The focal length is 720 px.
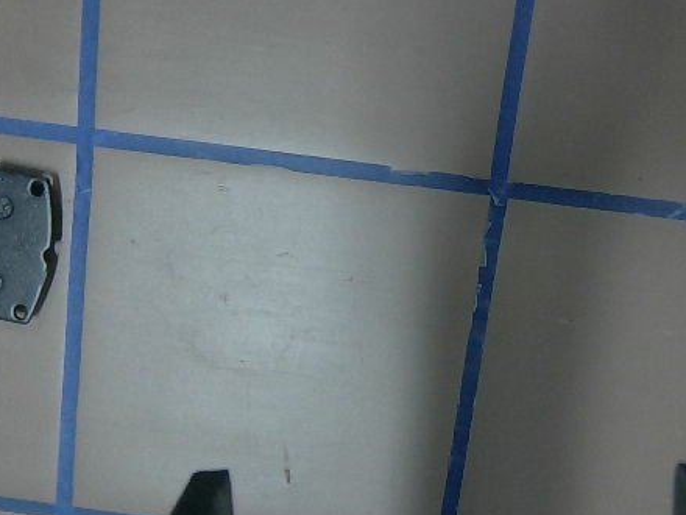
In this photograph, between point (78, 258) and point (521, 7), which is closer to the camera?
point (521, 7)

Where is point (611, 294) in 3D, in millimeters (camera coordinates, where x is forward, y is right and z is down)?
(418, 158, 22)

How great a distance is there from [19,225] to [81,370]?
96 millimetres

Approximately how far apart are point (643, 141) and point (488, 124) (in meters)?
0.088

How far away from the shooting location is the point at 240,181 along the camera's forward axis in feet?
1.387

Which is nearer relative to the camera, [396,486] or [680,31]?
[680,31]

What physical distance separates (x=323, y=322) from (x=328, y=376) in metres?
0.035

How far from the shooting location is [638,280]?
41.5 centimetres

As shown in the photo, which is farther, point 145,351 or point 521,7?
point 145,351

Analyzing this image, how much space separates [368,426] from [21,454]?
0.720 ft

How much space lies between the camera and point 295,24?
40.0 centimetres

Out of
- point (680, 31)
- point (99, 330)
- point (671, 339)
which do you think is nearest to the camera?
point (680, 31)

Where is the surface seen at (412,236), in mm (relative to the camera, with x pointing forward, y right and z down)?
(421, 41, -12)

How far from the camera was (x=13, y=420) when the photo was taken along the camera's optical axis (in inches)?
18.47

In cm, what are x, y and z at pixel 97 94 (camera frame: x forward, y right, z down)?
(41.9, -14.0, -9.3)

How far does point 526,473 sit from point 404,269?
150 millimetres

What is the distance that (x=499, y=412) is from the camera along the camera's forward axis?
1.446ft

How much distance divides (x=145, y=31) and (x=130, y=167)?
0.254 feet

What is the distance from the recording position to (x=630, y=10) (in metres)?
0.382

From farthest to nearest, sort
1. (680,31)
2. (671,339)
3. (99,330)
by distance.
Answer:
(99,330), (671,339), (680,31)

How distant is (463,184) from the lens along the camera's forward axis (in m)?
0.412

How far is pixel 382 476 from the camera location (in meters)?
0.457

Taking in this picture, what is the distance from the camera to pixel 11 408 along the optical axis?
46.7 centimetres
